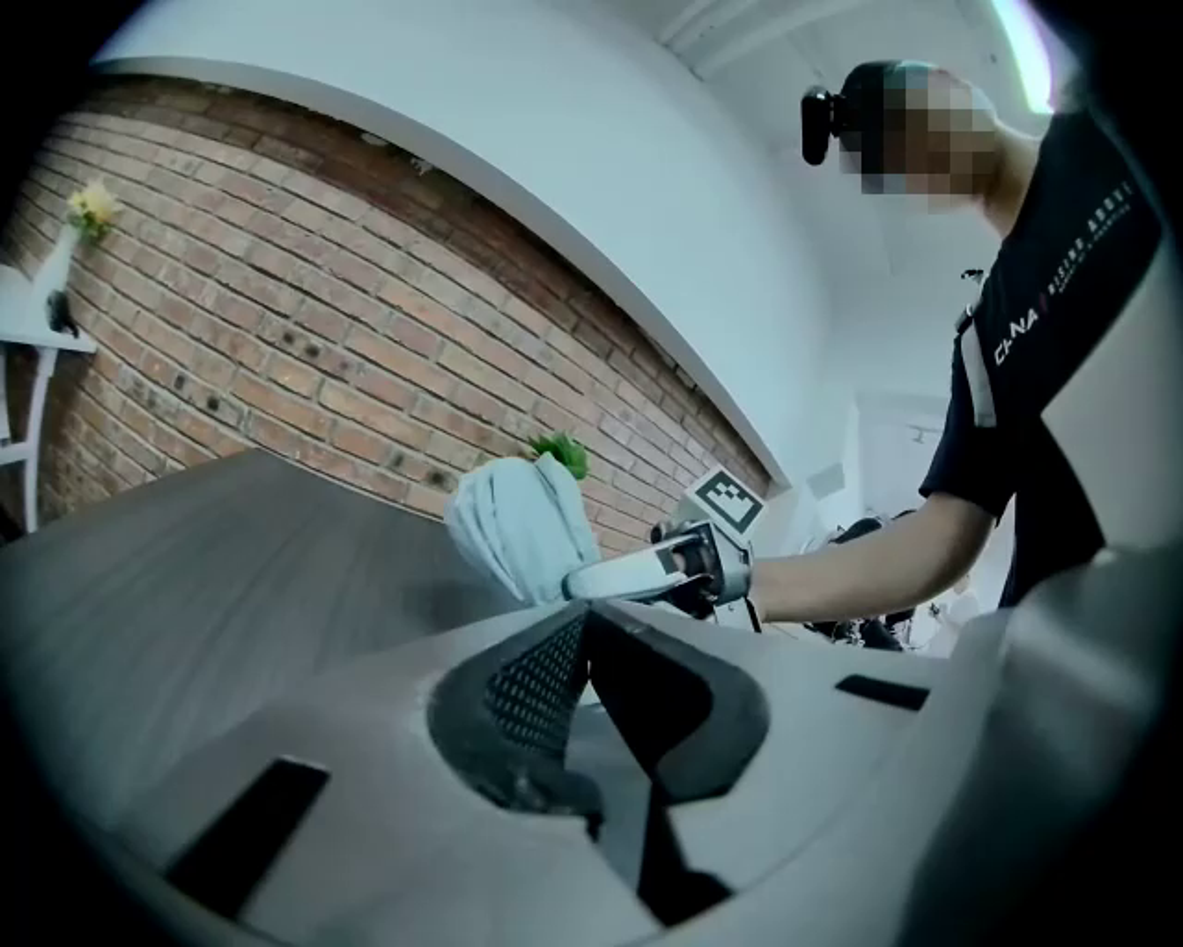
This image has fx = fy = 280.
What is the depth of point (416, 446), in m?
0.534
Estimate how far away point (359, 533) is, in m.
0.350
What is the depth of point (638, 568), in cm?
17.3
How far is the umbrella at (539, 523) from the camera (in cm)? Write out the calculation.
Real span ≈ 9.2 cm
Endpoints: (466, 560), (582, 502)
Span in pixels = √((582 − 466)² + (560 − 502)²) = 130 px
Distance = focal length × real span ÷ span in pixels = 280 × 9.2 ÷ 130 = 19.8 cm
